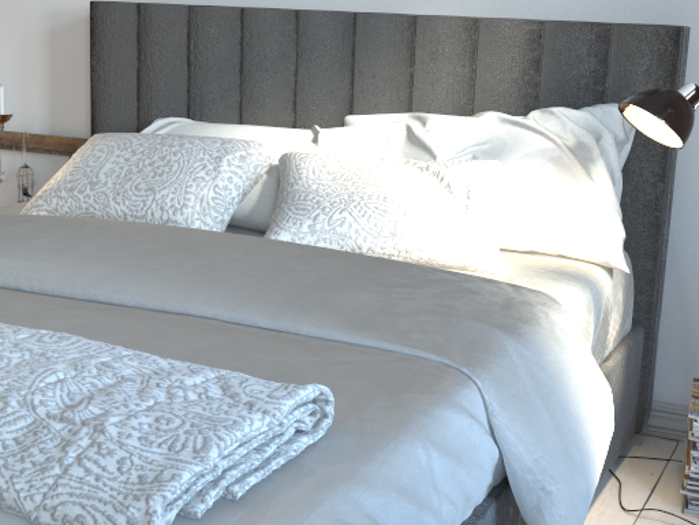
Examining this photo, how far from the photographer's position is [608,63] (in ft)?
9.61

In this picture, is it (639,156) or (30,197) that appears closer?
(639,156)

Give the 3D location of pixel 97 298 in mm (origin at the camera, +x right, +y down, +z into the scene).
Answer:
(-433, 62, 2077)

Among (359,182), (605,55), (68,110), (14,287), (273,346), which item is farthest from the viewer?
(68,110)

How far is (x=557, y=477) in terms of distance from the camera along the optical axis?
1.85 m

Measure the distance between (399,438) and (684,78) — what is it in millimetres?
1709

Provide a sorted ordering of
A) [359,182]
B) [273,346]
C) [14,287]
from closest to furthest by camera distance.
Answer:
[273,346] → [14,287] → [359,182]

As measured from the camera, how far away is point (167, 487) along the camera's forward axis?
1.23 meters

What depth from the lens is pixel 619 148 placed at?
286 centimetres

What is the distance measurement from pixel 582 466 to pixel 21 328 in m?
0.91

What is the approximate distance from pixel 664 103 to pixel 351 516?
4.48ft

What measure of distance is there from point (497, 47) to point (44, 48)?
1529 millimetres

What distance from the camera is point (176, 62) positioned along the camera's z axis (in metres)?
3.41

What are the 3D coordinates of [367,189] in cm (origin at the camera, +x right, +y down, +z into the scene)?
(4, -16, 260)

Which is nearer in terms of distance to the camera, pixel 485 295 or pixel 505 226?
pixel 485 295

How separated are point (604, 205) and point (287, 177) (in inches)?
28.2

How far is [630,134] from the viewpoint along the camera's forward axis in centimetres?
289

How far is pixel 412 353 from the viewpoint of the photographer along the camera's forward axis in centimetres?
185

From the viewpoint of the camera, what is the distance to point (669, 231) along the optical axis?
122 inches

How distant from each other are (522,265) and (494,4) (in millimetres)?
886

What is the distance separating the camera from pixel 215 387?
1.47 m

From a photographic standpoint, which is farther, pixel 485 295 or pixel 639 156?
pixel 639 156

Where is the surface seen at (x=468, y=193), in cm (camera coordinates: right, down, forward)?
(26, -15, 262)
